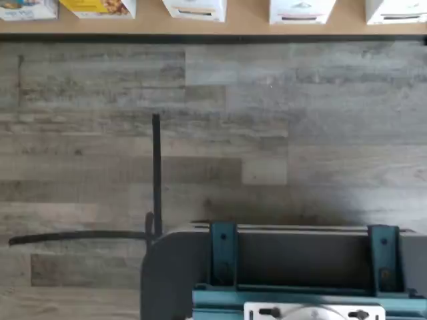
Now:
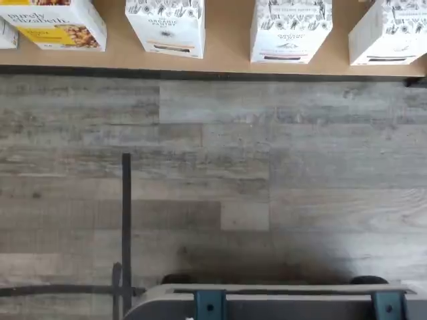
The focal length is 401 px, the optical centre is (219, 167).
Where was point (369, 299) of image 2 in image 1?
[366, 233]
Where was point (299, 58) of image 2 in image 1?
[315, 18]
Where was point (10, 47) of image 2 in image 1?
[51, 17]
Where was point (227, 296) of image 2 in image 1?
[239, 229]
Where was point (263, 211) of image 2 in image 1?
[282, 166]
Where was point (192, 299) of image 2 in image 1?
[208, 230]
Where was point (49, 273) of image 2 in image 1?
[91, 220]
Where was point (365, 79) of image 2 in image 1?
[382, 38]
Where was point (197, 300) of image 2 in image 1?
[212, 230]
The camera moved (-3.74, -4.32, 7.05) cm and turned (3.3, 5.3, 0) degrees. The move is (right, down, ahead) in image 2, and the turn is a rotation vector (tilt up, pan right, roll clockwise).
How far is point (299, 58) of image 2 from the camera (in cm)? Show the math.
In image 1: (315, 18)
Lens distortion: small
Without the rotation = (315, 18) rotated by (-3.3, -5.3, 0) degrees = (275, 46)
Disparity in x = 275 - 299 = -24 px
Pixels from centre = 275 - 219 = 56 px
Depth = (focal length · move right - pixels from centre · move ahead) / disparity = (401 · (-3.74) - 56 · 7.05) / (-24) = (-1499.74 - 394.8) / (-24) = -1894.54 / (-24) = 78.9 cm
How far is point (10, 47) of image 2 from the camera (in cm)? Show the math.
In image 1: (51, 17)
Lens distortion: small
Without the rotation = (51, 17) rotated by (-3.3, -5.3, 0) degrees = (9, 37)
Disparity in y = 37 - 47 = -10 px
Pixels from centre = 37 - 167 = -130 px
Depth = (focal length · move down - pixels from centre · move ahead) / disparity = (401 · (-4.32) - (-130) · 7.05) / (-10) = (-1732.32 - (-916.5)) / (-10) = -815.82 / (-10) = 81.6 cm
